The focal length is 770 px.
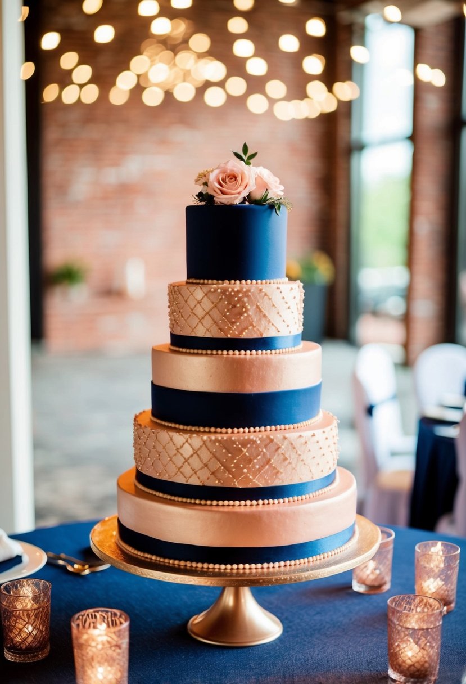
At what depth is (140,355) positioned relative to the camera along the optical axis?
37.5 ft

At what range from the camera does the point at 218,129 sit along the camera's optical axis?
38.7 feet

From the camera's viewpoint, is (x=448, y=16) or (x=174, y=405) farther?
(x=448, y=16)

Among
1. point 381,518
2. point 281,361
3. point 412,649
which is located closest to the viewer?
point 412,649

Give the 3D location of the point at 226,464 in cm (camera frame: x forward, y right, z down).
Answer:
(151, -1, 24)

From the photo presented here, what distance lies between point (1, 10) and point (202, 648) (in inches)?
98.9

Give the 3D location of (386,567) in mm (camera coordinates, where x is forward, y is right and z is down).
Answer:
(1775, 355, 521)

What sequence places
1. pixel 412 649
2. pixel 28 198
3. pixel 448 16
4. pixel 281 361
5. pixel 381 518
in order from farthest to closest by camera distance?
pixel 28 198
pixel 448 16
pixel 381 518
pixel 281 361
pixel 412 649

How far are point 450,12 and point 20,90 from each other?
23.6 ft

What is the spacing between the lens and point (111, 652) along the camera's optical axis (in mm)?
1220

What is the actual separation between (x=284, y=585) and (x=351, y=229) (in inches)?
422

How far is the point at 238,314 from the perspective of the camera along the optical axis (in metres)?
1.57

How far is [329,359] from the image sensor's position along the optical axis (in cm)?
1073

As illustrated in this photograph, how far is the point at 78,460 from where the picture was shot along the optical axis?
605 cm

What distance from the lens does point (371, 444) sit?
4.02 m

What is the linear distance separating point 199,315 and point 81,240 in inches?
395

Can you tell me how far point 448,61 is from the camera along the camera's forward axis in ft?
31.2

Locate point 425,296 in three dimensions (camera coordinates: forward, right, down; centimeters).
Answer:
(1009, 254, -60)

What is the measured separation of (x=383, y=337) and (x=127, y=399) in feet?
14.9

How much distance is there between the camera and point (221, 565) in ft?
4.91

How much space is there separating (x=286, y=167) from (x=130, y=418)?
644 cm

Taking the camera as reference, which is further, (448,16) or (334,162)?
(334,162)
